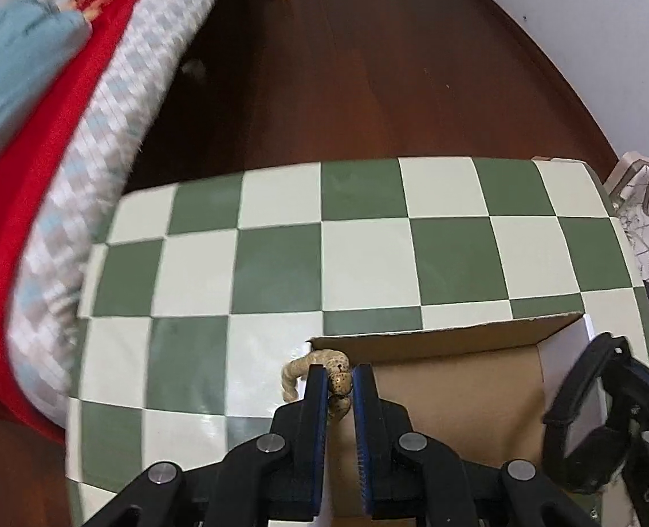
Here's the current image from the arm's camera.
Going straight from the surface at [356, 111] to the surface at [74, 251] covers 87.7 cm.
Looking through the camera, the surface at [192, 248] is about 30.4 cm away.
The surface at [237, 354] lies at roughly 25.8 cm from the camera.
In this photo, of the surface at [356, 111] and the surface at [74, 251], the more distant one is the surface at [356, 111].
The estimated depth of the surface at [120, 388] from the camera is 25.2 cm.
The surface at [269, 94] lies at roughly 106.4 cm from the camera.
